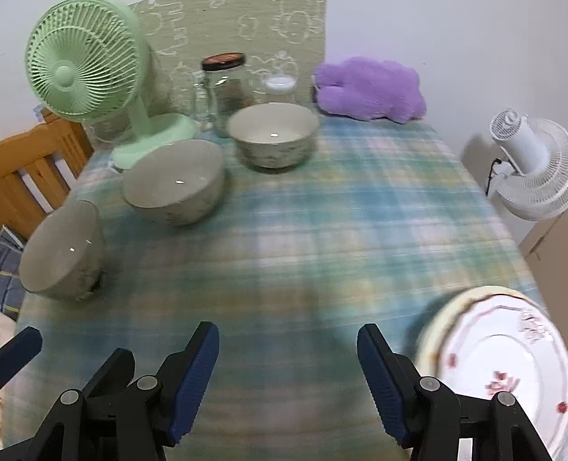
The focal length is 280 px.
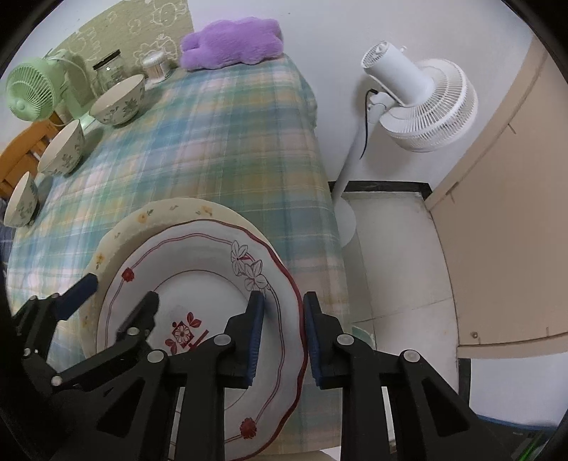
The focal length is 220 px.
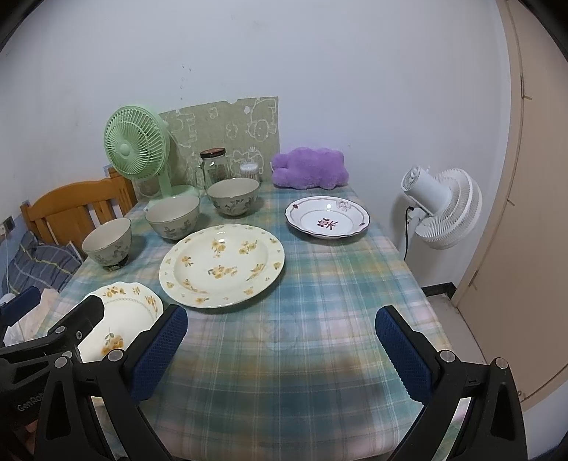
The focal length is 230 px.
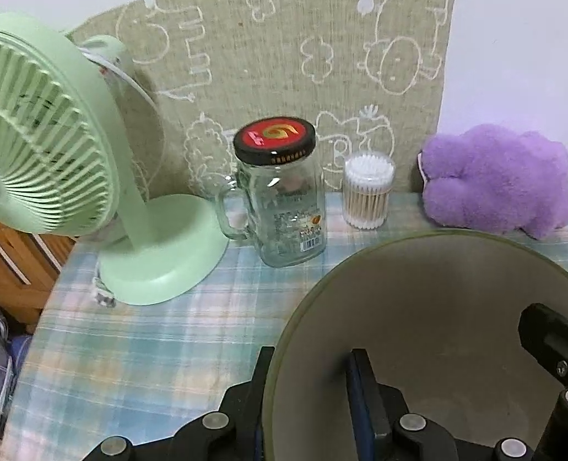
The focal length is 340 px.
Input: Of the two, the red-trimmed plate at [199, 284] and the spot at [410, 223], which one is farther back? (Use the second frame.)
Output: The spot at [410, 223]
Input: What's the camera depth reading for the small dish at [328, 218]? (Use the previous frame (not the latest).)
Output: 50.2 cm
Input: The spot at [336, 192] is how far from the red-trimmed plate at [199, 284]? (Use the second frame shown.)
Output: 73.2 cm
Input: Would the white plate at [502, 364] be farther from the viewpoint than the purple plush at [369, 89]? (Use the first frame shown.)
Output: No
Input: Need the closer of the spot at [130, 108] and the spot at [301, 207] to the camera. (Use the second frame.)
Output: The spot at [301, 207]
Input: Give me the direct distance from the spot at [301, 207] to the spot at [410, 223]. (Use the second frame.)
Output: 104.7 cm
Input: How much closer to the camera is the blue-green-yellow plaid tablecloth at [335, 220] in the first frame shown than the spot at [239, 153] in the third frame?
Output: 36.7 cm
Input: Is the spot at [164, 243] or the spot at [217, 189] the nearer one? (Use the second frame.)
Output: The spot at [164, 243]
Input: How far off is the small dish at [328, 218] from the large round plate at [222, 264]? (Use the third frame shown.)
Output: 25.5 cm
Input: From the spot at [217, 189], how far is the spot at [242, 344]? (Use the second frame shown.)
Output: 18.6 cm
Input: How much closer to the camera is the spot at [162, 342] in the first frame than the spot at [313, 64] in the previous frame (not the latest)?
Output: 31.8 cm
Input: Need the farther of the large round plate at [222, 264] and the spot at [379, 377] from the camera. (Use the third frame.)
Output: The large round plate at [222, 264]
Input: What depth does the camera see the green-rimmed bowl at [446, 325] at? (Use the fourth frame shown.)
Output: 12.9 cm
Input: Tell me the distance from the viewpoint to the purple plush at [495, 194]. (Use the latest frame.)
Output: 32.8 cm
